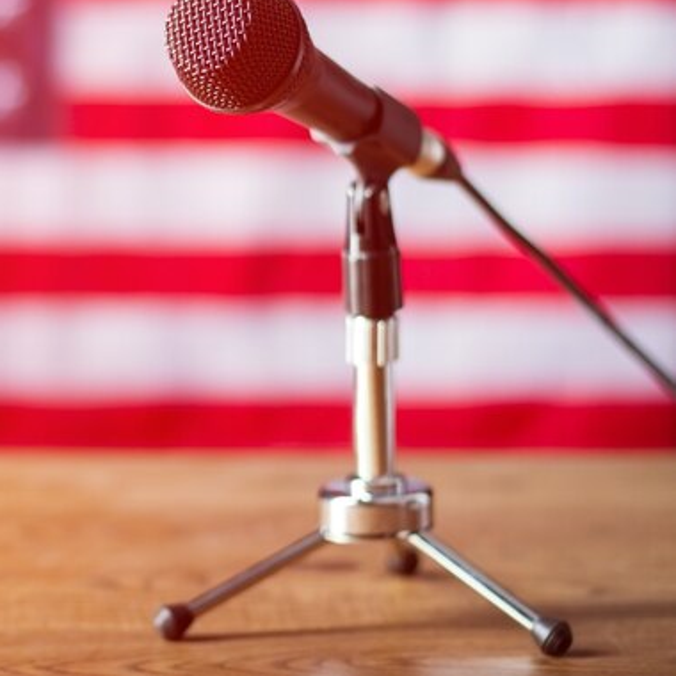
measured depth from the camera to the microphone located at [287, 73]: 79.1 centimeters.
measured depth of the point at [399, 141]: 86.3 centimeters.
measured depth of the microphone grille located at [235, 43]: 78.7 centimeters.
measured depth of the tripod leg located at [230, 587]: 88.0 centimeters.
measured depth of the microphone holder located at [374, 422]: 87.3 centimeters.
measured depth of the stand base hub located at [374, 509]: 86.6 centimeters.
